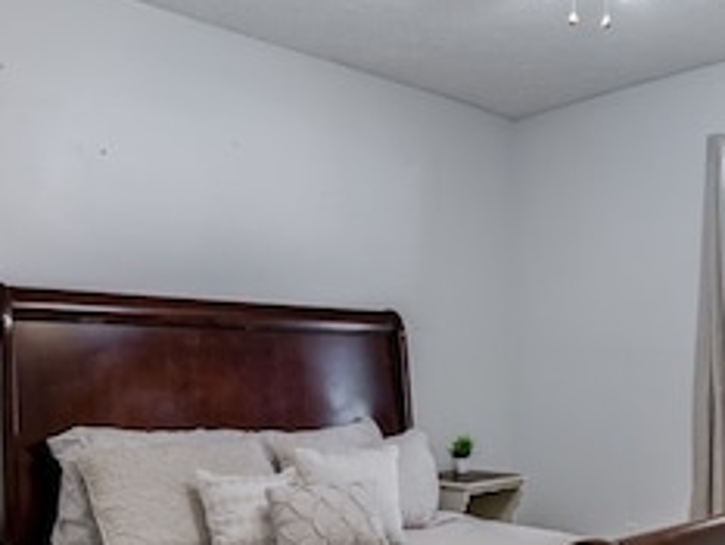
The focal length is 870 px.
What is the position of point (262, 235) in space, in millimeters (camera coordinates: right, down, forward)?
(-396, -135, 3789)

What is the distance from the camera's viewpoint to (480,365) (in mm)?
4525

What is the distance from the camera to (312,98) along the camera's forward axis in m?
4.02

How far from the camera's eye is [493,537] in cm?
298

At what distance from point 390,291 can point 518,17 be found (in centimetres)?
138

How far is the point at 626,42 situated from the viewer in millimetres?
3659

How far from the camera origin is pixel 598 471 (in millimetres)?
4121

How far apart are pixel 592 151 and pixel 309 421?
79.7 inches

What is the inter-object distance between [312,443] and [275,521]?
60cm

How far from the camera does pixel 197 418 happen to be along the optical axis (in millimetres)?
3257

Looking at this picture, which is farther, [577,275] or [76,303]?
[577,275]

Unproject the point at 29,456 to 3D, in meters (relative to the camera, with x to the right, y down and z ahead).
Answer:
(-1.06, 0.61, 2.90)

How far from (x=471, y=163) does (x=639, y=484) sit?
187 cm

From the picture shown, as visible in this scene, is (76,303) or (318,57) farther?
(318,57)

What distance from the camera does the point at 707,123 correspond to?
3.85 metres

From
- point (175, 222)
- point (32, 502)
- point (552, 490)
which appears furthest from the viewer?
point (552, 490)

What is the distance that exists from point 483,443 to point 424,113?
1716 millimetres

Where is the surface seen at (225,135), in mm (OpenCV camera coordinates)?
(-531, -533, 3732)

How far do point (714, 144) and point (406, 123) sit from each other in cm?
147

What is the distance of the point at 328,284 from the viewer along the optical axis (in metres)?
3.97

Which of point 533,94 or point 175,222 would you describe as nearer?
point 175,222

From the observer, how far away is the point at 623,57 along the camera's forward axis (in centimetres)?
383

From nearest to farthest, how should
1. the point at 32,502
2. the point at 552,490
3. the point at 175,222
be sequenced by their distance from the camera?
the point at 32,502 < the point at 175,222 < the point at 552,490
